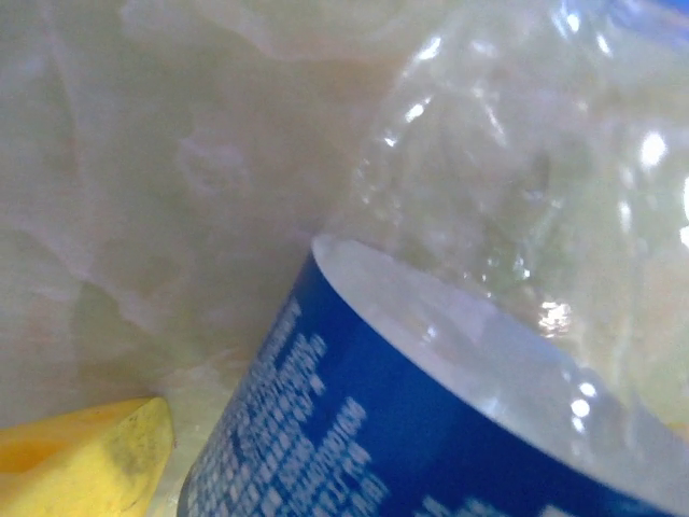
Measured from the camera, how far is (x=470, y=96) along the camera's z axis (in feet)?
0.246

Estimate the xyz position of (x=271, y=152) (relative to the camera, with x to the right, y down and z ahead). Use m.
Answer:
(-0.013, -0.019, 0.075)

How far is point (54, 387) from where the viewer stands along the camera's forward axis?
8.7 centimetres

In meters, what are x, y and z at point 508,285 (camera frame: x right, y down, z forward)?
(0.034, 0.006, 0.088)

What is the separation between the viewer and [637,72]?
0.076 m

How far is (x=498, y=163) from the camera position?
0.260 feet

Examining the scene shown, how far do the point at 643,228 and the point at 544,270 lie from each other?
0.072 feet

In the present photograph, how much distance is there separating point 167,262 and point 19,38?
0.042 meters

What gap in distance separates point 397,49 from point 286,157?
26 mm

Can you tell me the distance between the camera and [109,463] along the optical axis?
73 mm

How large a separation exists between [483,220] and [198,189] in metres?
0.054

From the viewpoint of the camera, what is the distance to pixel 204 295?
83 mm

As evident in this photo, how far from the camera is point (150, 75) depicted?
0.070 meters

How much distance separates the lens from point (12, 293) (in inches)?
3.13

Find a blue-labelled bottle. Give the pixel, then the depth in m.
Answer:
(431,432), 0.048 m
